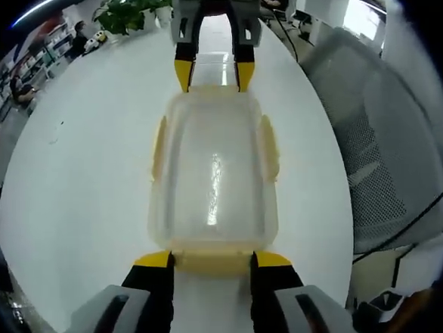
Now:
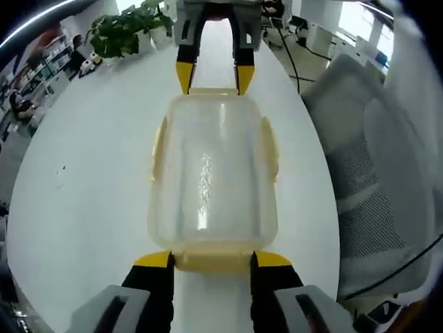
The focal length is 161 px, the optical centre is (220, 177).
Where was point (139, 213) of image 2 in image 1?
[132, 144]
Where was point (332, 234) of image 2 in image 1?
[339, 173]
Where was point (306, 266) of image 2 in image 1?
[317, 202]
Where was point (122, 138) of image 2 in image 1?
[124, 89]
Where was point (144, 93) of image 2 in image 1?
[148, 57]
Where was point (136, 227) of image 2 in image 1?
[127, 157]
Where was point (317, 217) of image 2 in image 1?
[322, 153]
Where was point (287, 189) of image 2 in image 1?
[288, 124]
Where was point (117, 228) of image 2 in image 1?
[107, 162]
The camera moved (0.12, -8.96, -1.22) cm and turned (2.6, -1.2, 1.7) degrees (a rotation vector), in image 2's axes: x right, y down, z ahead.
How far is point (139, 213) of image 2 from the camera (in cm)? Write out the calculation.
In image 1: (132, 144)
Lens distortion: too large to triangulate
Estimated depth ≈ 21.8 cm
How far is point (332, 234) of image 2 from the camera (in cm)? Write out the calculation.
In image 1: (339, 173)
Lens distortion: too large to triangulate
Estimated depth ≈ 18.9 cm
